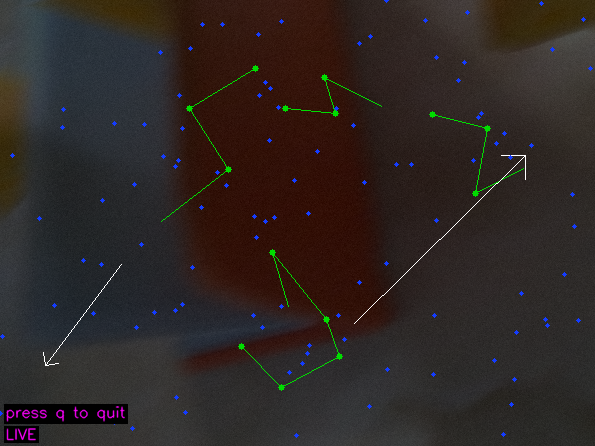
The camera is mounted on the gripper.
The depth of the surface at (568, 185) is 10.5 centimeters.
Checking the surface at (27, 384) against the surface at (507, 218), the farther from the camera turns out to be the surface at (27, 384).
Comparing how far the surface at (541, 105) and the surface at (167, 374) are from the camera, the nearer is the surface at (541, 105).
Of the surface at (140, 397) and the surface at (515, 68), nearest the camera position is the surface at (515, 68).
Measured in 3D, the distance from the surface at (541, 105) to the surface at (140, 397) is 14.5 centimeters.
